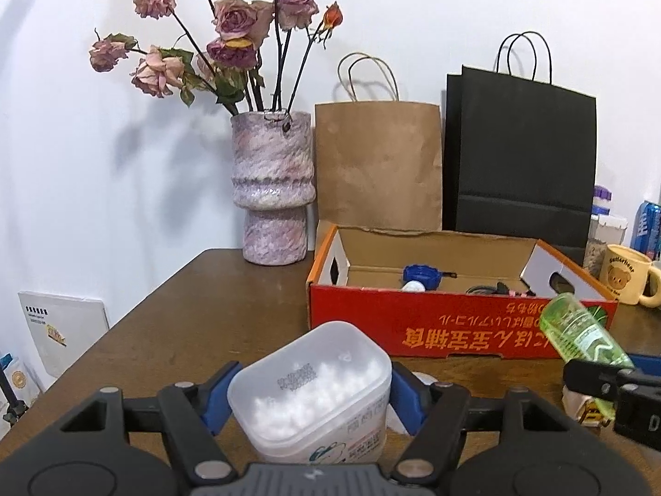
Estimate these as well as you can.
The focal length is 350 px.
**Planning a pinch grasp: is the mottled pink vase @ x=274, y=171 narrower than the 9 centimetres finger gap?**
no

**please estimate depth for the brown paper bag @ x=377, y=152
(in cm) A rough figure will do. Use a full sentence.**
From the lens, the brown paper bag @ x=377, y=152 is about 51 centimetres away.

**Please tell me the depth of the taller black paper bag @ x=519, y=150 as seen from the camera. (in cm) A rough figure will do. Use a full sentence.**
The range from the camera to the taller black paper bag @ x=519, y=150 is 43 centimetres.

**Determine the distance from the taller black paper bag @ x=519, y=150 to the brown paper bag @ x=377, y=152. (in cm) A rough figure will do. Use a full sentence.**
A straight line from the taller black paper bag @ x=519, y=150 to the brown paper bag @ x=377, y=152 would be 23 centimetres long.

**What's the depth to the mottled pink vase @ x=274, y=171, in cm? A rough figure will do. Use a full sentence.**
From the viewpoint of this photo, the mottled pink vase @ x=274, y=171 is 48 centimetres away.

